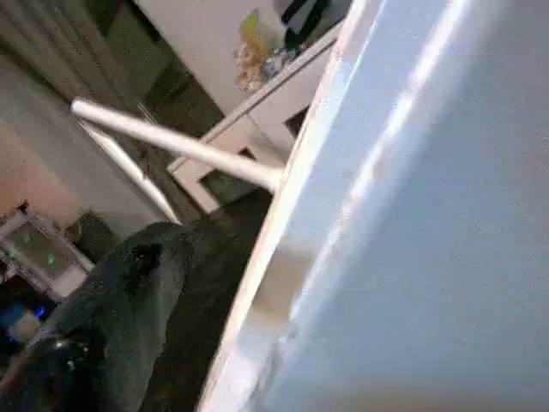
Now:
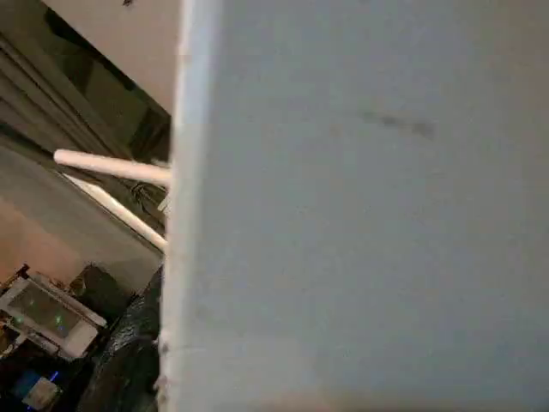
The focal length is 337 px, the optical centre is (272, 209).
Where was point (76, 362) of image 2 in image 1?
[62, 304]
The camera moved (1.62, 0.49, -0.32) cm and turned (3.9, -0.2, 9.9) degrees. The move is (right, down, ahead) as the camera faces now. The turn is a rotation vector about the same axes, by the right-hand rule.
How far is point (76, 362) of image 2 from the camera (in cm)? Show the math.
In image 1: (62, 304)
Lens distortion: small
With the camera's turn undone = (62, 304) rotated by (-3.9, 0.2, -9.9) degrees = (80, 365)
Shift in x = 80 − 76 = 4 px, too small to triangulate
Estimated depth ≈ 101.6 cm
